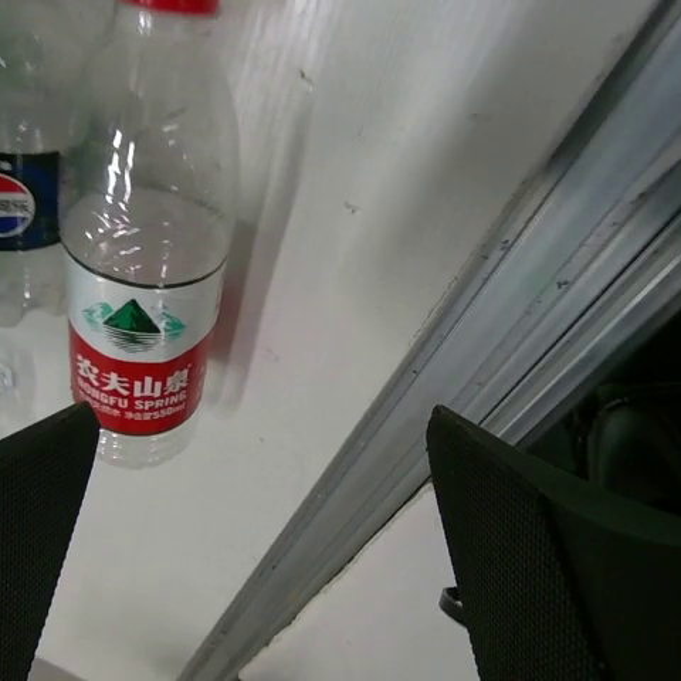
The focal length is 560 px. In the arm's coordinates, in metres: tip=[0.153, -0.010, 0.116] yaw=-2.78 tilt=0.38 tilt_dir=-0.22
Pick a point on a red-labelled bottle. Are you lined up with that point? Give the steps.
Red-labelled bottle: pixel (146, 233)
Going straight down, the gripper lands at: (350, 238)
Gap right in the picture: about -0.063 m
Gap up in the picture: about 0.014 m
Picture right, in the arm's axes = (cos(yaw), sin(yaw)) = (cos(-2.78), sin(-2.78)) = (-0.935, -0.354)
Picture up, in the arm's axes = (-sin(yaw), cos(yaw)) = (0.354, -0.935)
Move = gap right * picture right + gap up * picture up = -0.063 * (-0.935, -0.354) + 0.014 * (0.354, -0.935) = (0.064, 0.009) m
Target = tip + move = (0.153, -0.010) + (0.064, 0.009) = (0.217, -0.001) m
Distance to move = sqrt(0.064^2 + 0.009^2) = 0.065 m
Lined up (within 0.02 m)? 0.065 >= 0.02, so no
